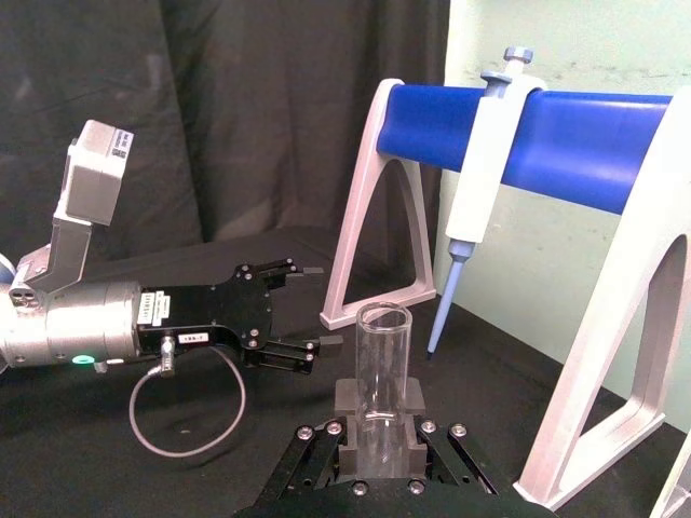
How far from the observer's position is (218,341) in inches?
12.82

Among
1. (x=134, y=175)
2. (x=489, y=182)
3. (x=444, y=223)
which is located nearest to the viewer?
(x=489, y=182)

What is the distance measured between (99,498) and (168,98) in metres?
0.53

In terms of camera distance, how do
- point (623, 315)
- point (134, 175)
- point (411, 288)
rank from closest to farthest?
point (623, 315) < point (411, 288) < point (134, 175)

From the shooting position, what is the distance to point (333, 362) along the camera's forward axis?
45.6 cm

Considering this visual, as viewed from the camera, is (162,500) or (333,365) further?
(333,365)

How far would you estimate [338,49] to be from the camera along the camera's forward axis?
0.71m

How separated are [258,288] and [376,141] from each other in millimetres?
205

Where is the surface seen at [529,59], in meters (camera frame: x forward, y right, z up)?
(0.287, 0.126, 0.136)

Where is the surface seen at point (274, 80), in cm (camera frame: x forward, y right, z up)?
(69.3, -11.5, 29.4)

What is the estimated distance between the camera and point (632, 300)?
0.24 metres

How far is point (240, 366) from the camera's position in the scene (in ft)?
1.44

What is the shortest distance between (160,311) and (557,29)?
0.69 meters

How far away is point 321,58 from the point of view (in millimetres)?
709

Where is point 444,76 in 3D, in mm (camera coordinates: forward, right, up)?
(805, 189, 350)

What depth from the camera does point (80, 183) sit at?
8.42 inches

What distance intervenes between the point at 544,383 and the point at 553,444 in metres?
0.17

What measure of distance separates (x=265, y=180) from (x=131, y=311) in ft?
1.59

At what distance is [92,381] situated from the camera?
41.4 cm

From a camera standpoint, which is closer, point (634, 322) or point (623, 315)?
point (623, 315)

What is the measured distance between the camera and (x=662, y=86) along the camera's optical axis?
55.7 cm

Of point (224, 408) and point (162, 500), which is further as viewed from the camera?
point (224, 408)

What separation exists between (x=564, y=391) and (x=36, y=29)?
0.69 meters
